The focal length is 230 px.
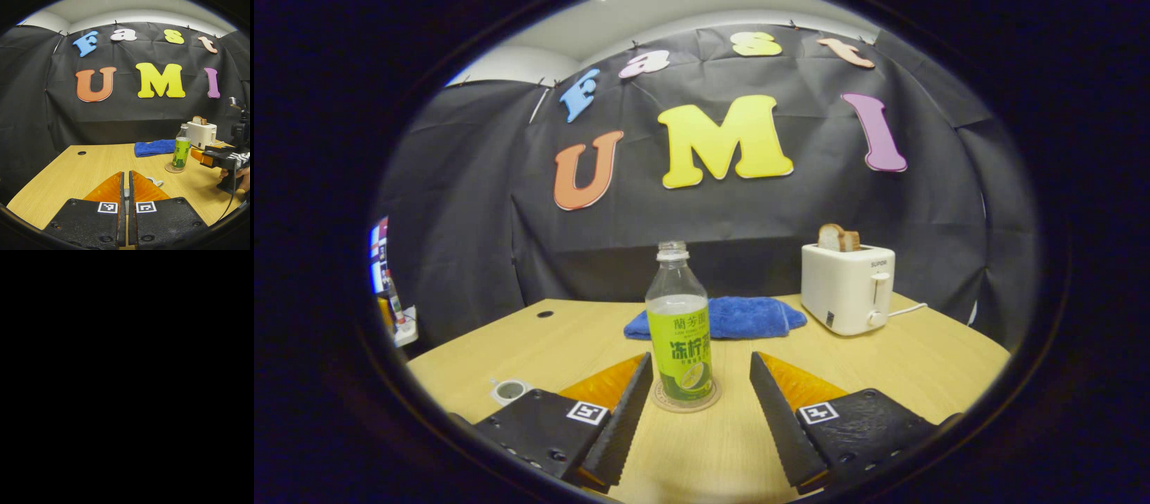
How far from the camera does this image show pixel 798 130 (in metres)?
0.48

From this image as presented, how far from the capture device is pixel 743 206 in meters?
0.56

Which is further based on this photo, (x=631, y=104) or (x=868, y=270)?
(x=631, y=104)

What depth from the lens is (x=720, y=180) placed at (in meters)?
0.57

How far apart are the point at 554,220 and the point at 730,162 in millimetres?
700

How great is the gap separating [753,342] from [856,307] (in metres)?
0.19

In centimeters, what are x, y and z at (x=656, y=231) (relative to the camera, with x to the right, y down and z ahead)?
(-13.6, -8.3, 63.0)

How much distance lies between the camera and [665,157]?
60.8 centimetres

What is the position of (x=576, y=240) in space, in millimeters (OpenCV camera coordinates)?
(-457, -71, 717)

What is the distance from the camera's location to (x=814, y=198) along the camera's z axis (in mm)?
501

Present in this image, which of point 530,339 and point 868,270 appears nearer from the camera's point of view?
point 868,270

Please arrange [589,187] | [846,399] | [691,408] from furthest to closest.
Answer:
[589,187] → [691,408] → [846,399]

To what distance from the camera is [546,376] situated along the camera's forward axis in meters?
0.26

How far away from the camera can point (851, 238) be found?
14.53 inches

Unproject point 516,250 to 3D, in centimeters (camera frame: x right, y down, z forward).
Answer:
(-86.6, -3.7, 77.0)

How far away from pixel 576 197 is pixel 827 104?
914 millimetres

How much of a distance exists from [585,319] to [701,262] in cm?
36.6

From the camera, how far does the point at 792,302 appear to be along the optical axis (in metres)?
0.53

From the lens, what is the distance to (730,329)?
39.2 centimetres

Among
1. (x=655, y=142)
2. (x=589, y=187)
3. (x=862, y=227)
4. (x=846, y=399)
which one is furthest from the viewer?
(x=589, y=187)

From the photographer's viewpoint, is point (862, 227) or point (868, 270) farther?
point (862, 227)

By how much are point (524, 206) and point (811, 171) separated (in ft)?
3.72

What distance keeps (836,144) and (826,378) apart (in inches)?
23.54
